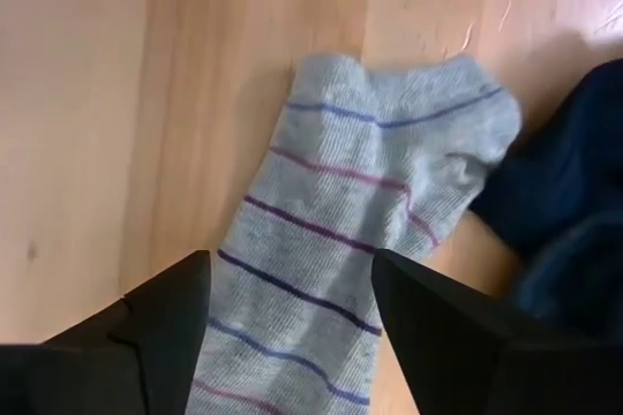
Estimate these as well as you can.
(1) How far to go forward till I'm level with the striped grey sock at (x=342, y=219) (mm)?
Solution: 11 mm
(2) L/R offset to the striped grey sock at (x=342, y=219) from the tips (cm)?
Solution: 1.3 cm right
